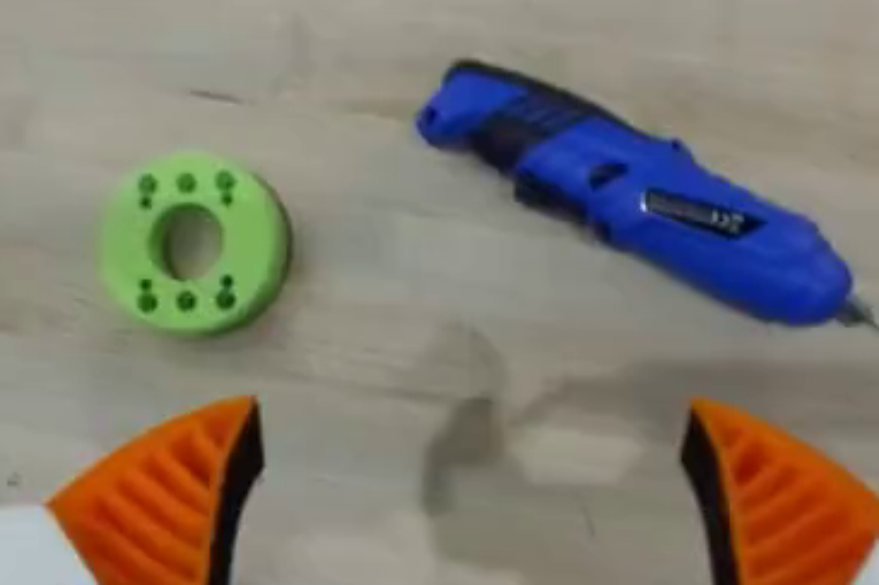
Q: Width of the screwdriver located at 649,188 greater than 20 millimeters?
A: Yes.
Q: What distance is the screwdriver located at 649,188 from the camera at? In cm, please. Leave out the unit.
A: 38.6
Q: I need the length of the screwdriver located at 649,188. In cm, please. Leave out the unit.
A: 22.3
